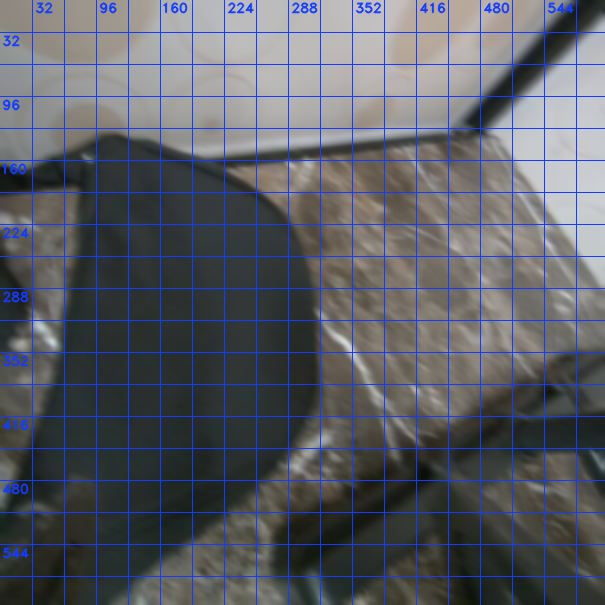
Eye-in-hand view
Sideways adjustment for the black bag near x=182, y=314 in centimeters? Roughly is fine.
Left 5cm.
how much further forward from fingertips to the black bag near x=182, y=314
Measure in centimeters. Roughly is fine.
13cm.
